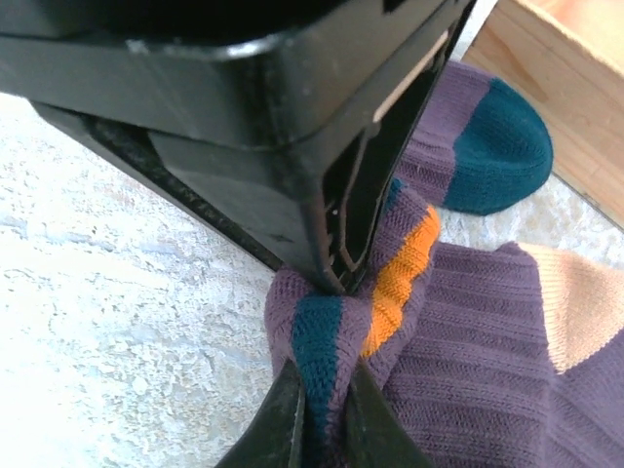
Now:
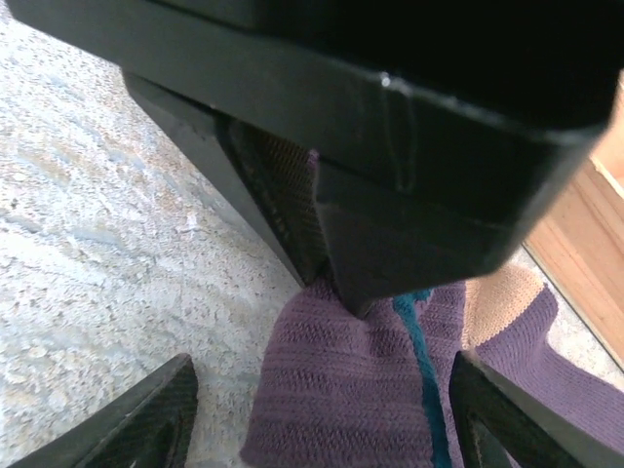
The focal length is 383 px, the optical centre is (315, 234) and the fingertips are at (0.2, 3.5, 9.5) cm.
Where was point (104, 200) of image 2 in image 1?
[162, 217]
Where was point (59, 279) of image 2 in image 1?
[133, 287]
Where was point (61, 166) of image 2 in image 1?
[127, 194]
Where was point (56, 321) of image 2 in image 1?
[133, 321]
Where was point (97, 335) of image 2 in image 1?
[166, 331]
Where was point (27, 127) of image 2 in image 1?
[99, 167]
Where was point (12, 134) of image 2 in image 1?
[88, 175]
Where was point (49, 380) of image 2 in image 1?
[132, 369]
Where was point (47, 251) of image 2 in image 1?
[122, 265]
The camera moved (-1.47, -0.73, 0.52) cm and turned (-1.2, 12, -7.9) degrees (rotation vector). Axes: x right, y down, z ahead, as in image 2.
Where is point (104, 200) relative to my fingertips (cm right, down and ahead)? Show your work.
Same point in image 1: (162, 217)
Lens distortion: small
Without the rotation = (162, 217) rotated by (1.2, -12, 7.9) degrees = (64, 177)
Disparity in x = 64 − 104 = -40 px
Pixels from centre = 64 − 315 = -251 px
Depth = (focal length × move right − pixels from centre × move ahead) / disparity = (383 × (-1.47) − (-251) × 0.52) / (-40) = (-563.01 − (-130.52)) / (-40) = -432.49 / (-40) = 10.8 cm
Right of the camera = (x − centre x) × depth / focal length = (104 − 315) × 10.8 / 383 = -5.9 cm
Down from the camera = (y − centre y) × depth / focal length = (200 − 234) × 10.8 / 383 = -1.0 cm
Offset = (right, down, depth) − fingertips = (-5.9, -1.0, 10.8) − (0.2, 3.5, 9.5) = (-6.1, -4.5, 1.3) cm
Between the fingers? no
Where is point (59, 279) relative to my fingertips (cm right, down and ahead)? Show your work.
Same point in image 1: (133, 287)
Lens distortion: small
Without the rotation = (133, 287) rotated by (1.2, -12, 7.9) degrees = (17, 251)
Disparity in x = 17 − 59 = -42 px
Pixels from centre = 17 − 315 = -298 px
Depth = (focal length × move right − pixels from centre × move ahead) / disparity = (383 × (-1.47) − (-298) × 0.52) / (-42) = (-563.01 − (-154.96)) / (-42) = -408.05 / (-42) = 9.7 cm
Right of the camera = (x − centre x) × depth / focal length = (59 − 315) × 9.7 / 383 = -6.5 cm
Down from the camera = (y − centre y) × depth / focal length = (279 − 234) × 9.7 / 383 = 1.1 cm
Offset = (right, down, depth) − fingertips = (-6.5, 1.1, 9.7) − (0.2, 3.5, 9.5) = (-6.7, -2.4, 0.2) cm
Between the fingers? no
